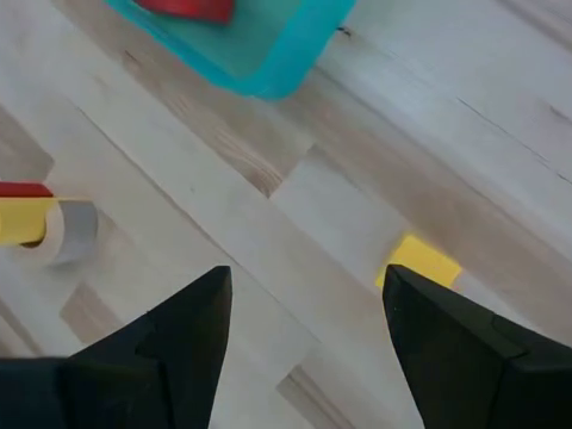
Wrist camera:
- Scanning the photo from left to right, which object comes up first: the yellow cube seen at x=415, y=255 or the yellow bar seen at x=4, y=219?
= the yellow bar
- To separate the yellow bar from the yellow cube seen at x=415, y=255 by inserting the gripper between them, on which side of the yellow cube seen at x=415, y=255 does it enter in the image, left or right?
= left
